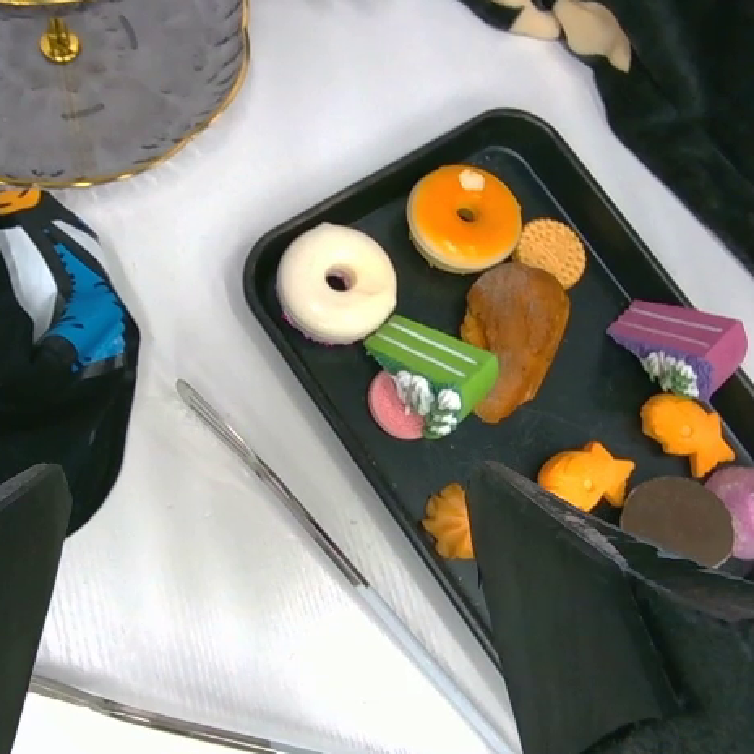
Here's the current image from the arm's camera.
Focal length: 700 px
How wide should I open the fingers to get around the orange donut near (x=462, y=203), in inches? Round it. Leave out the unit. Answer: 3
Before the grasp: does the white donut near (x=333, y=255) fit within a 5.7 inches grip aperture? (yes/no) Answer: yes
